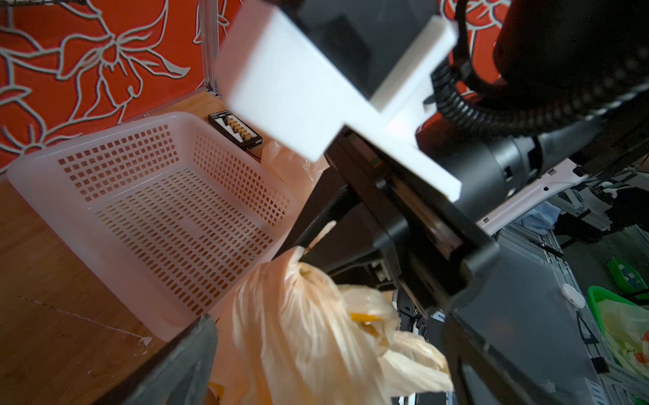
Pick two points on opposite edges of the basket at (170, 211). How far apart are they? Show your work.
Real size ≈ 27.8 cm
Edges: (87, 266), (221, 135)
Size in pixels = √((221 − 87)² + (266 − 135)²) = 187 px
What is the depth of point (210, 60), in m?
0.720
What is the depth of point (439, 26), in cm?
6.1
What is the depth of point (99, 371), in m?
0.284
